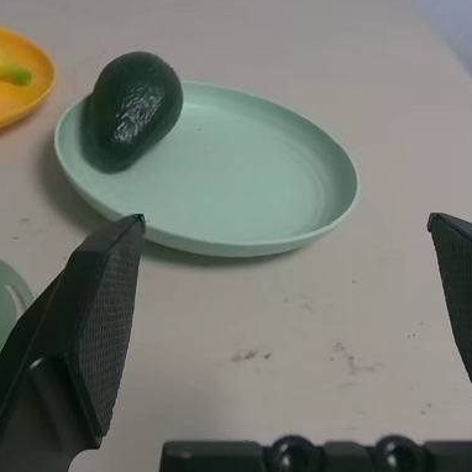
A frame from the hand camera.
**Question:** The dark avocado — how long is it?
**Answer:** 3 inches.

**Question:** Camera-to-pale mint green plate range?
**Answer:** 12 inches.

**Question:** narrower than 5 inches, the dark avocado? Return a boolean.
**Answer:** True

**Question:** Determine the distance from the pale mint green plate to the dark avocado.
**Answer:** 3 inches.

